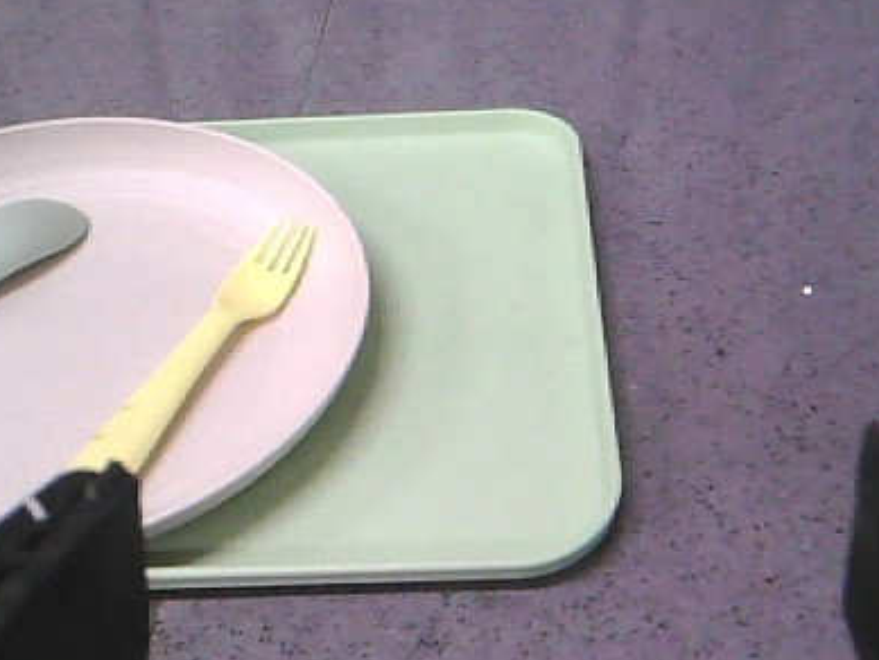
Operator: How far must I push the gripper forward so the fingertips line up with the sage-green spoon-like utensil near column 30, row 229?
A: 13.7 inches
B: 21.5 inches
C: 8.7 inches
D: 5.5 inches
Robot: A
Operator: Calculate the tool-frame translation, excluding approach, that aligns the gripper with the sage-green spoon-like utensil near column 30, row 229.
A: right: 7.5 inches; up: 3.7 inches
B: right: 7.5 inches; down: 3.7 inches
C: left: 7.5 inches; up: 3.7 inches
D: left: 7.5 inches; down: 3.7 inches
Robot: D
